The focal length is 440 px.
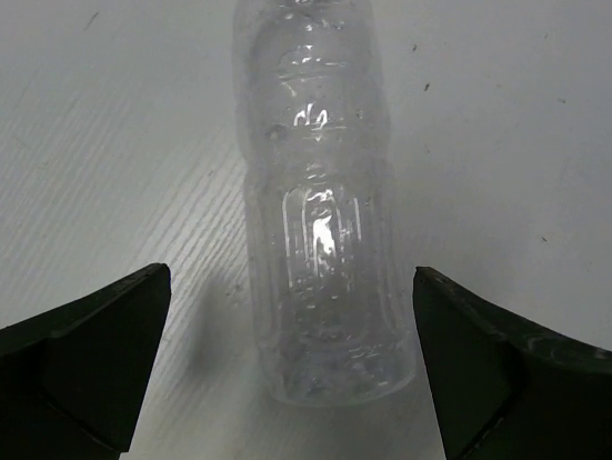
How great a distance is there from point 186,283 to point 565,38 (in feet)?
0.781

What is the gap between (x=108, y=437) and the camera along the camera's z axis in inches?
4.14

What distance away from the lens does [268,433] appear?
0.203 metres

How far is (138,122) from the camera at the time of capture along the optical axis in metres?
0.212

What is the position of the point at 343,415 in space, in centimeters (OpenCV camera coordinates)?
(1.8, 8.7, 20.6)

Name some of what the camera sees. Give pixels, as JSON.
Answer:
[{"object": "clear plastic bottle", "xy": [319, 212]}]

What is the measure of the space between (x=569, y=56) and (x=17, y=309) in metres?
0.307

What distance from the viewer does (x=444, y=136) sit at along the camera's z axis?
223mm

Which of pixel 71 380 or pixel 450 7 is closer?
pixel 71 380

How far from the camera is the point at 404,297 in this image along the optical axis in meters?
0.213

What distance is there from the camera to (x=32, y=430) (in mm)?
77

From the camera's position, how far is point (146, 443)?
19.8 cm

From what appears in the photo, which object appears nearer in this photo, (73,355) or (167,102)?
(73,355)

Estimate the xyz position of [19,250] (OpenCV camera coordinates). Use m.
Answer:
(-0.134, 0.010, 0.202)

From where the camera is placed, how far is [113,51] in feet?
0.703

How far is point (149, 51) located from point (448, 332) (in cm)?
19.3

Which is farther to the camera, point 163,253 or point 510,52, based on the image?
point 510,52

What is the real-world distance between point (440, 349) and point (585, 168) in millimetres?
168
